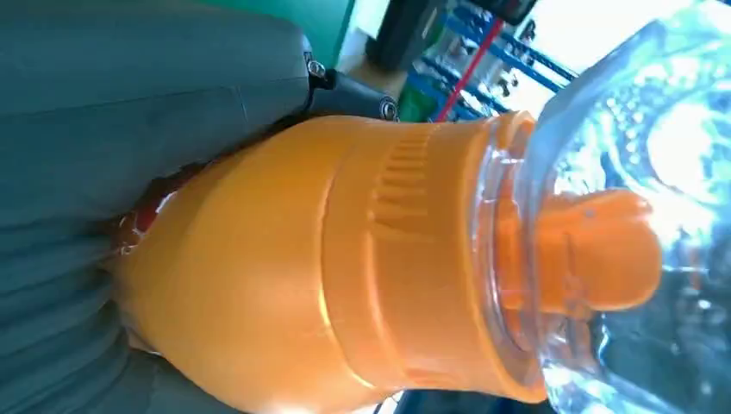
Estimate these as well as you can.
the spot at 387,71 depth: 1021 mm
